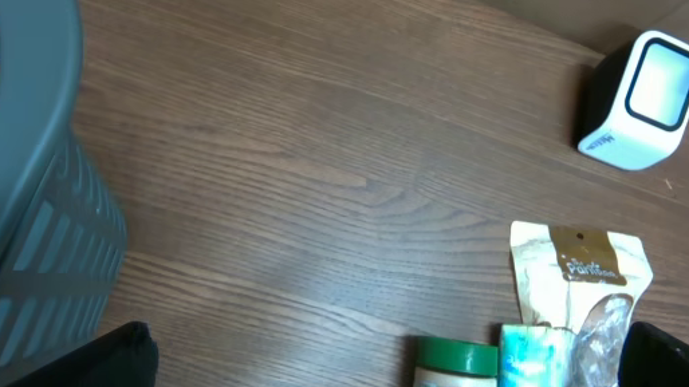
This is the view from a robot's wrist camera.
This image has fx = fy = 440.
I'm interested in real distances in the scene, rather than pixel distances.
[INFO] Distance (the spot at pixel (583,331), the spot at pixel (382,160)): 26.1 centimetres
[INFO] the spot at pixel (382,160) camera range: 43.1 centimetres
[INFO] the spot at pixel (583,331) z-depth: 41.4 centimetres
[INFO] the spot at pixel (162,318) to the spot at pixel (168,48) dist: 24.3 centimetres
